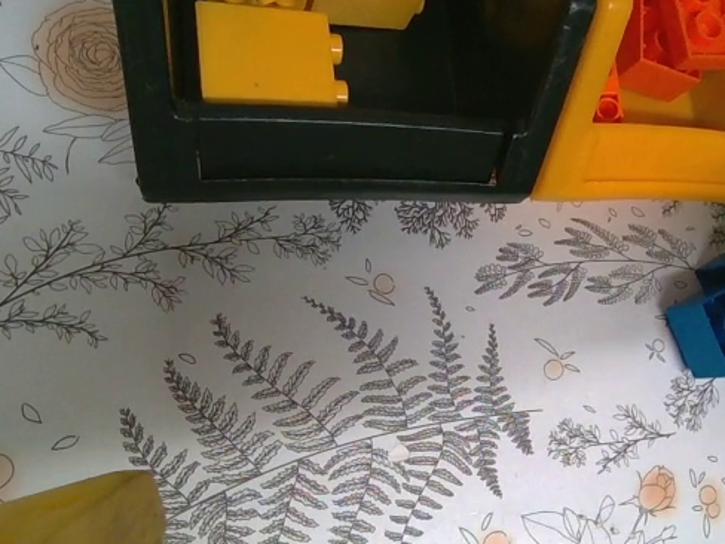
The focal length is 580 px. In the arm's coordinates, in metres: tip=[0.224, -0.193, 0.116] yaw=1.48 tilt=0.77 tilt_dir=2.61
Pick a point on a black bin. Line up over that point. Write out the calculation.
Black bin: at (343, 162)
Going straight down, the gripper lands at: (326, 455)
Gap right in the image ≈ -0.005 m, ignoring height (the point only appears right of the landing spot because of the viewpoint)
Gap up in the image ≈ 0.085 m
Image right, in the arm's axes = (cos(yaw), sin(yaw)) = (cos(1.48), sin(1.48)) = (0.091, 0.996)
Image up, in the arm's axes = (-sin(yaw), cos(yaw)) = (-0.996, 0.091)
Move = gap right * image right + gap up * image up = -0.005 * (0.091, 0.996) + 0.085 * (-0.996, 0.091) = (-0.085, 0.003) m
Target = tip + move = (0.224, -0.193) + (-0.085, 0.003) = (0.139, -0.190) m
Length of the move = sqrt((-0.085)^2 + 0.003^2) = 0.085 m
Lined up to begin with (within 0.02 m)? 0.085 >= 0.02, so no
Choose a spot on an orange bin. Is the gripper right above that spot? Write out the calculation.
Orange bin: at (670, 162)
Going straight down, the gripper lands at: (326, 455)
Gap right in the image ≈ 0.114 m
Gap up in the image ≈ 0.101 m
Image right, in the arm's axes = (cos(yaw), sin(yaw)) = (cos(1.48), sin(1.48)) = (0.091, 0.996)
Image up, in the arm's axes = (-sin(yaw), cos(yaw)) = (-0.996, 0.091)
Move = gap right * image right + gap up * image up = 0.114 * (0.091, 0.996) + 0.101 * (-0.996, 0.091) = (-0.090, 0.123) m
Target = tip + move = (0.224, -0.193) + (-0.090, 0.123) = (0.134, -0.070) m
Length of the move = sqrt((-0.090)^2 + 0.123^2) = 0.152 m
Lined up (within 0.02 m)? 0.152 >= 0.02, so no
